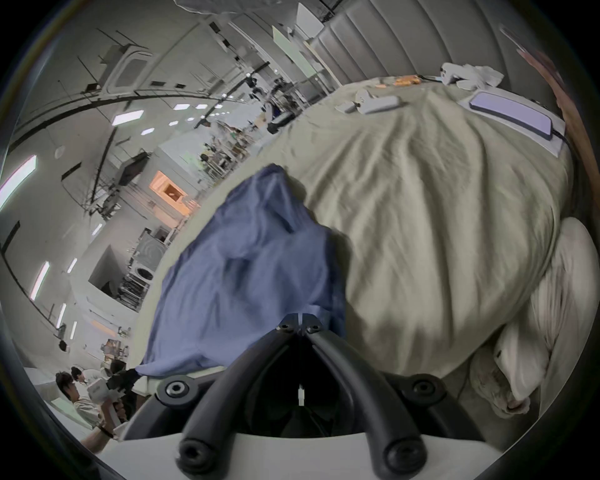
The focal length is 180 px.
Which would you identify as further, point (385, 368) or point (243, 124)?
point (243, 124)

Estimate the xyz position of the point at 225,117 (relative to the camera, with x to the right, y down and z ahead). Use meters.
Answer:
(-2.915, -4.765, 5.413)

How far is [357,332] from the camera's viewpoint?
117 millimetres

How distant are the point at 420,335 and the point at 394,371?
0.096ft

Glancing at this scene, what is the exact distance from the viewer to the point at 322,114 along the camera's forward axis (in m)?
0.559

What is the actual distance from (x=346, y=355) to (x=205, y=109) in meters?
8.153

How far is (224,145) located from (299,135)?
6.984 metres

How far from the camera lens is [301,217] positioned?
0.239 meters

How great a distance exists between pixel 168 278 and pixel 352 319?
26.60 inches

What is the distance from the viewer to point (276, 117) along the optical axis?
3.454 m

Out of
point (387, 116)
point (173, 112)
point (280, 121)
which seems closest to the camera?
point (387, 116)

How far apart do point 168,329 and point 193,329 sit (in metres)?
0.190

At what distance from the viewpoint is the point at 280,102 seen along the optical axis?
130.80 inches

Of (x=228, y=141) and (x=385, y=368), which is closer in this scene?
(x=385, y=368)

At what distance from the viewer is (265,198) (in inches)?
12.28

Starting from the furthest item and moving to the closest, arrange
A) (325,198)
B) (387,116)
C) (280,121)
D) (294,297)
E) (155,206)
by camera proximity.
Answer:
1. (155,206)
2. (280,121)
3. (387,116)
4. (325,198)
5. (294,297)

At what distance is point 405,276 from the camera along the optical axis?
0.119 metres

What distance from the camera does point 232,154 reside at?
19.202ft

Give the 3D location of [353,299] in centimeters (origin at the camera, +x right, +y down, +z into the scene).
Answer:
(4.3, 4.9, 13.6)

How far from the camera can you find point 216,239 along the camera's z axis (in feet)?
1.425

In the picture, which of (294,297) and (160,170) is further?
(160,170)

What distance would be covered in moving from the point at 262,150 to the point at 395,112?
2.299 ft

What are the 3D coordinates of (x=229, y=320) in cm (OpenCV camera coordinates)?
(-9.1, 10.5, 20.3)
